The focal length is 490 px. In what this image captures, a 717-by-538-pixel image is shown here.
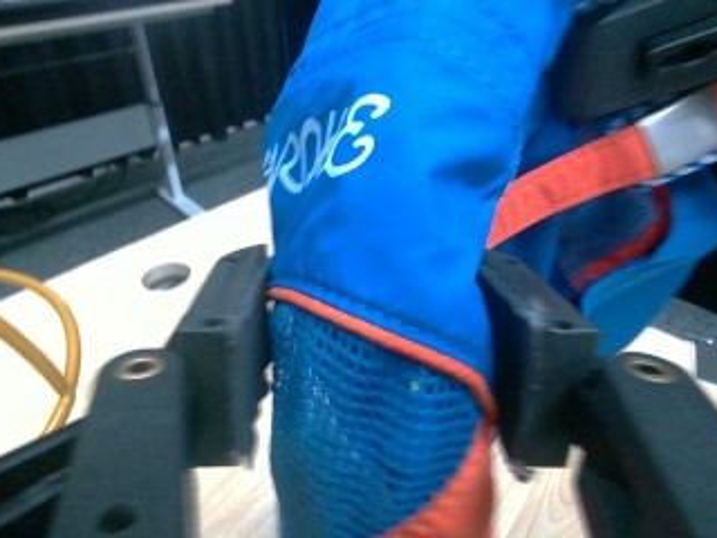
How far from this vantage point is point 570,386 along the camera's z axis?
0.252 ft

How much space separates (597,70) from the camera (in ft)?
0.381

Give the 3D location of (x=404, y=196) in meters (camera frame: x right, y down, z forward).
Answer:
(0.007, -0.012, 0.083)

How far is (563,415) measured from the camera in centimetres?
7.9

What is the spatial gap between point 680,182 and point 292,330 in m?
0.123

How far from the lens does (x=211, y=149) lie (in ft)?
7.610

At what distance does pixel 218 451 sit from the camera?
0.257ft

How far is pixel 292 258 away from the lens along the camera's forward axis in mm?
97

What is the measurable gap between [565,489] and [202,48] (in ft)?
7.573

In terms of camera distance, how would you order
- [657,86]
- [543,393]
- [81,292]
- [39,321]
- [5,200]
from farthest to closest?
1. [5,200]
2. [81,292]
3. [39,321]
4. [657,86]
5. [543,393]

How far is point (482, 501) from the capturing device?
8.4 centimetres

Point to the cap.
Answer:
(384,169)

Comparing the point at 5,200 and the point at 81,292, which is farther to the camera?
the point at 5,200

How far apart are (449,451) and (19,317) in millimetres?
481

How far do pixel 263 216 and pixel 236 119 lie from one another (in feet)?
6.685

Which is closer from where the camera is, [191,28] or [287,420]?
[287,420]

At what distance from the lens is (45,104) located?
63.96 inches

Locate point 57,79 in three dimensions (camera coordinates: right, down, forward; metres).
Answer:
(-1.057, -0.664, 1.617)
